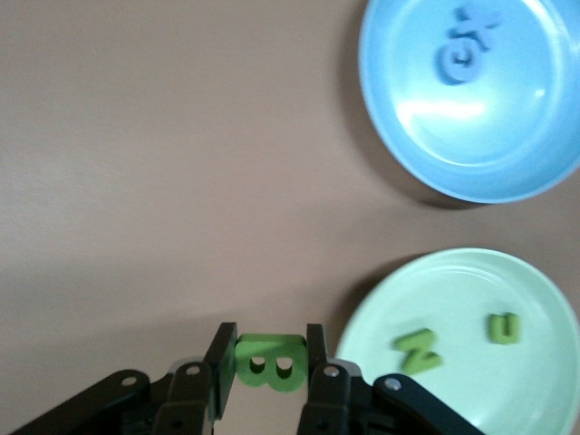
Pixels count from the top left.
In this image, the depth of the surface at (178,258) is roughly 251mm.
The straight-line distance between the surface at (454,68) and the surface at (178,258) is 246mm.
The estimated depth of the surface at (454,68) from the camera is 259mm.
As the crow flies, the surface at (139,260) to the surface at (505,51) is 315mm.
The z-distance from the camera to the surface at (505,51) is 267mm.
